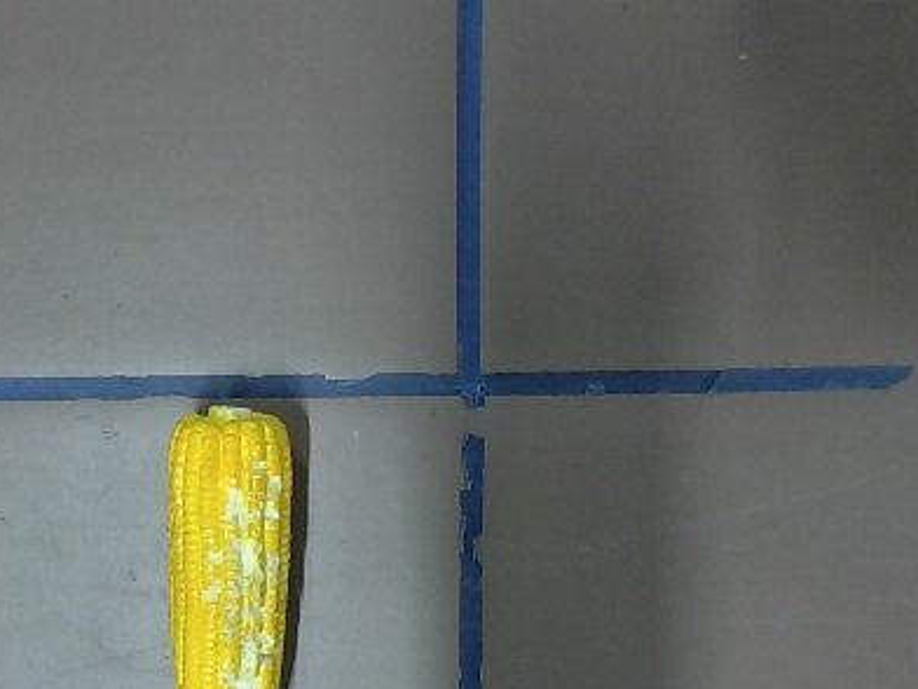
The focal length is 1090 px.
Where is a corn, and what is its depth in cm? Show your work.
Position in the image: (233, 455)
Endpoints: (172, 615), (284, 615)
Apparent span = 284 - 172 = 112 px
Real span ~ 4.6 cm
Depth = focal length * real span / apparent span = 1090 * 4.6 / 112 = 44.8 cm
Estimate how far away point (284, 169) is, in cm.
45.3
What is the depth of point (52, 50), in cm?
44.8
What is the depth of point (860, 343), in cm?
45.7
